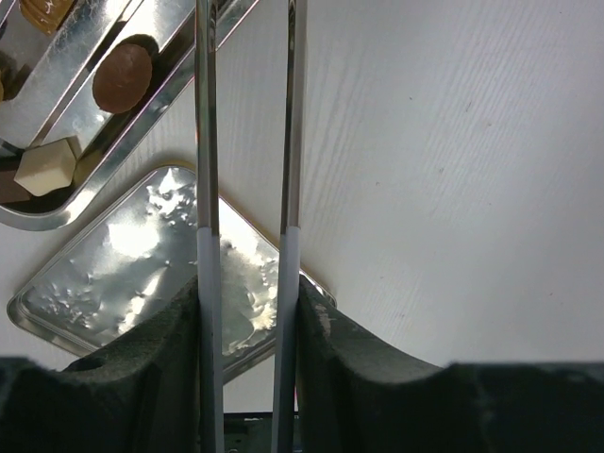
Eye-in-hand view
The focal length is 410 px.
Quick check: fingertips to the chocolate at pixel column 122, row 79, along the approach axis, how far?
Roughly 0.105 m.
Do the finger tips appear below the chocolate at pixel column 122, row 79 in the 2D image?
Yes.
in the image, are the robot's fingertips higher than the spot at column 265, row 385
Yes.
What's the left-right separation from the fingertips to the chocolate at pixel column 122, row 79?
I'd say 0.063 m to the left.
